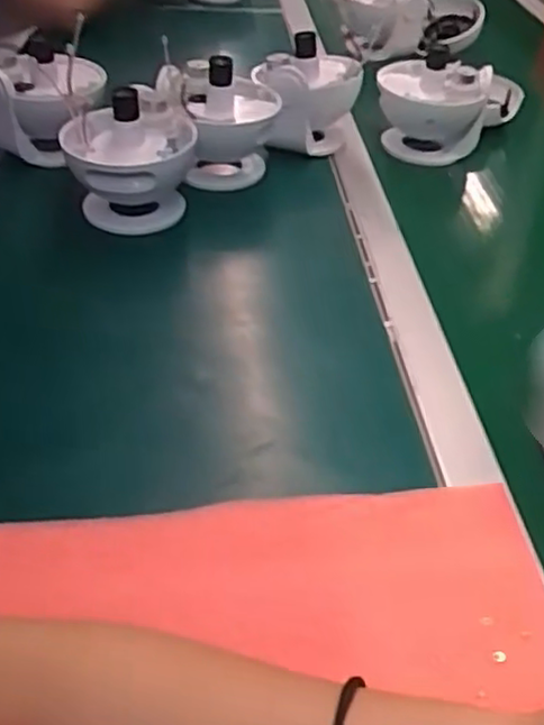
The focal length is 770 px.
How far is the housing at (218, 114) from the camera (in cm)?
78.5
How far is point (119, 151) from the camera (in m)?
0.660
